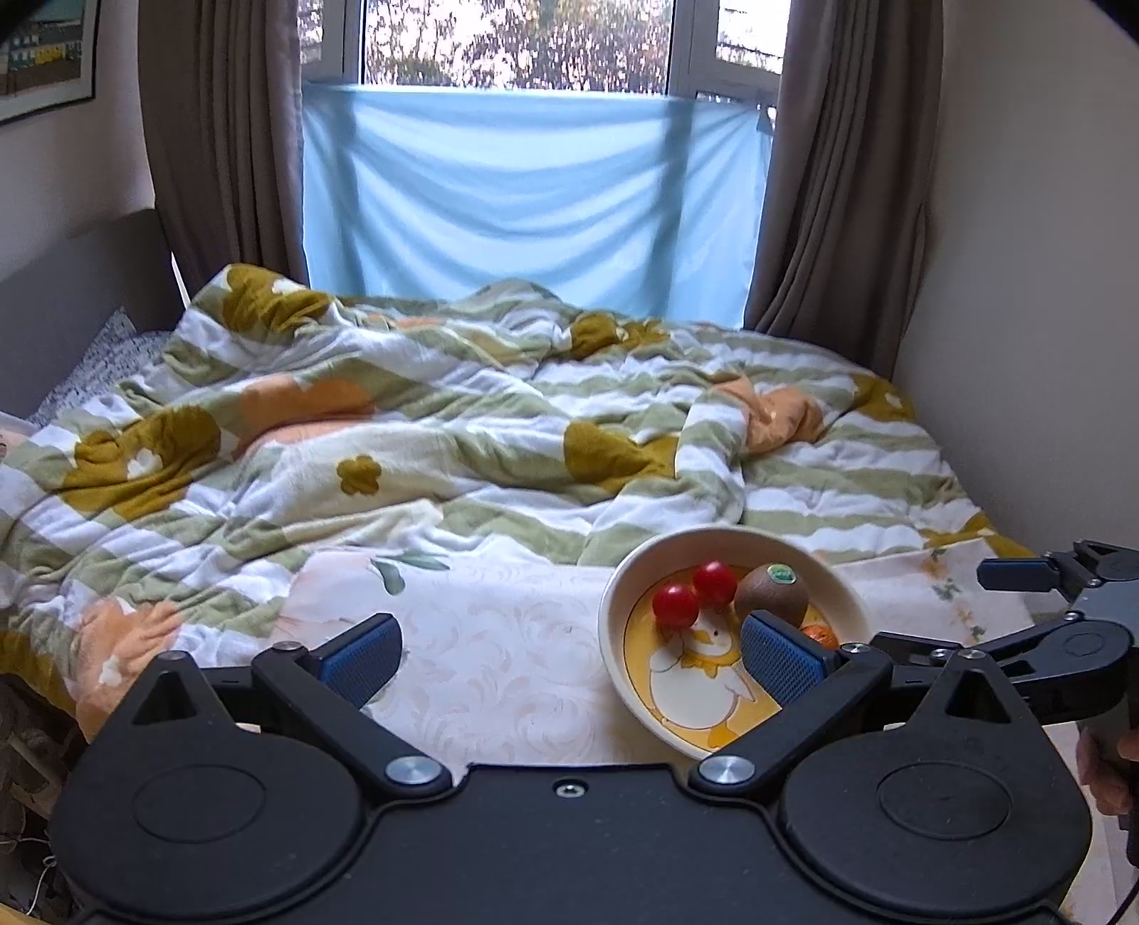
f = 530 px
Relative to the brown kiwi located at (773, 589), is steering to the right a move toward or away from it?
=> Toward
If the right half of the photo were blacked out, could you still see the brown kiwi?
=> No
